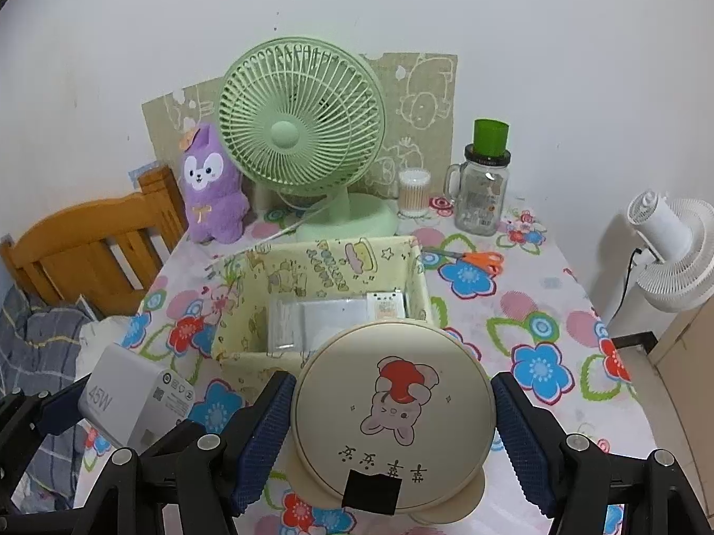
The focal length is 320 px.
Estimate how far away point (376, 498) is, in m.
0.090
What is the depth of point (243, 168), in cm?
38.1
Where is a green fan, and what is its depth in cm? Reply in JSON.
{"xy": [301, 138], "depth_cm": 31.8}
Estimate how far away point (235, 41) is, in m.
0.369
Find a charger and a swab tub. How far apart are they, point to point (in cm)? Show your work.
Charger: pixel (132, 396), depth: about 9.8 cm
Swab tub: pixel (414, 190), depth: about 52.6 cm
Gap in the image plane: about 26.1 cm
Depth gap = 52.6 - 9.8 = 42.8 cm
Straight-line distance = sqrt(gap in the image plane^2 + depth gap^2) = sqrt(26.1^2 + 42.8^2) = 50.1 cm
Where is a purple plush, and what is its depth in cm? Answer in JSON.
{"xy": [213, 186], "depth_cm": 46.6}
